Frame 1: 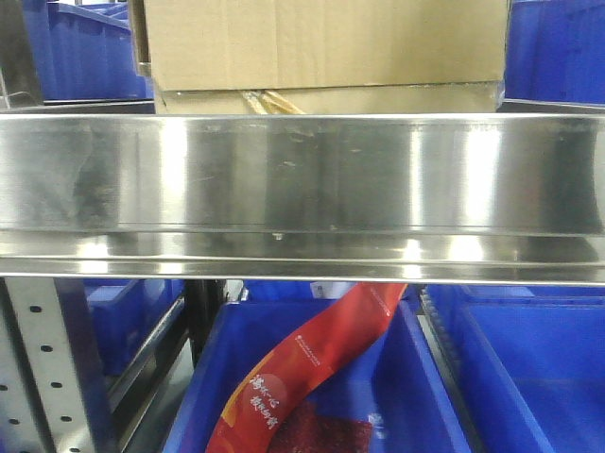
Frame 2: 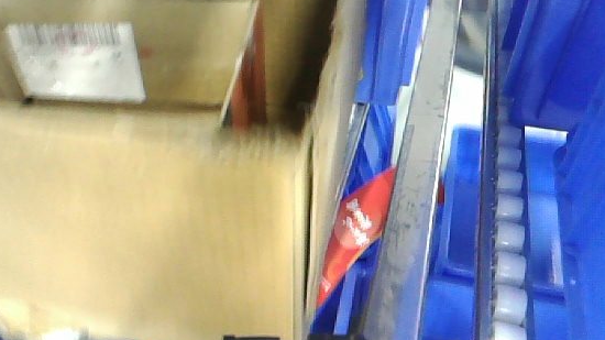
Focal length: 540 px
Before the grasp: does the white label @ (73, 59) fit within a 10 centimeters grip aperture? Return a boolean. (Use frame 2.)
true
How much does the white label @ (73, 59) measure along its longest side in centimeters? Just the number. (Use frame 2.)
9.6
